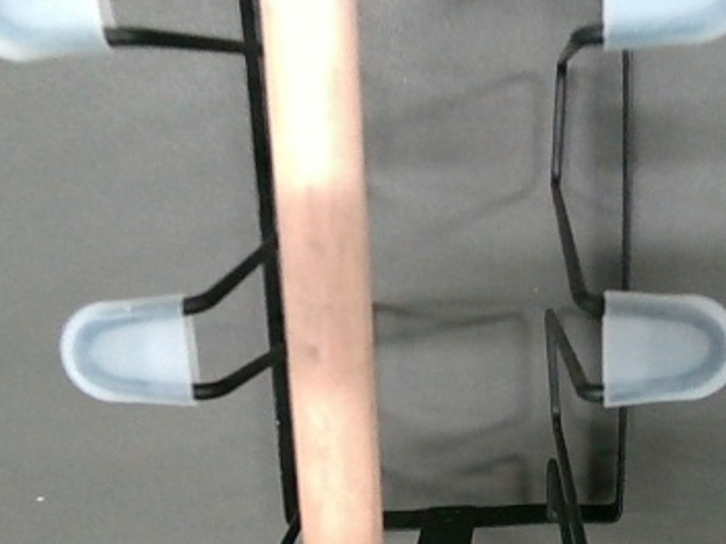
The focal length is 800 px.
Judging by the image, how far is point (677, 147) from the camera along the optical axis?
27.4cm

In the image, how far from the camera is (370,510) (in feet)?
0.42

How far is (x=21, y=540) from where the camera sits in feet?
1.16

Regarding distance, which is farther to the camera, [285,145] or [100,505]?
[100,505]

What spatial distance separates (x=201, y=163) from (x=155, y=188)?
0.02 metres

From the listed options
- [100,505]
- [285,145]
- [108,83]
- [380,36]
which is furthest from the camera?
[100,505]

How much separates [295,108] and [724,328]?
0.270 ft

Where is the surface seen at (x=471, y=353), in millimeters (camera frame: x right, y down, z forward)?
(42, 31, 302)

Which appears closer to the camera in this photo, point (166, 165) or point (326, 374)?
point (326, 374)

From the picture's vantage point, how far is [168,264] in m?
0.32

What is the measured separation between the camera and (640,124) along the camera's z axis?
275 millimetres

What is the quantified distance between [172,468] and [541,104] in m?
0.21

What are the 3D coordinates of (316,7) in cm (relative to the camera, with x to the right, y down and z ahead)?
(-0.6, -3.6, 11.1)

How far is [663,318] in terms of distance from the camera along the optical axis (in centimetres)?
13.6

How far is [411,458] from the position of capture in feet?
1.03

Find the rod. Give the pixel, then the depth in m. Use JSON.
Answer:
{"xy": [320, 223], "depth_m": 0.116}

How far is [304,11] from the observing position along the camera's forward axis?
4.37 inches

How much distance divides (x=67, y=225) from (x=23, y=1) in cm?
19.2
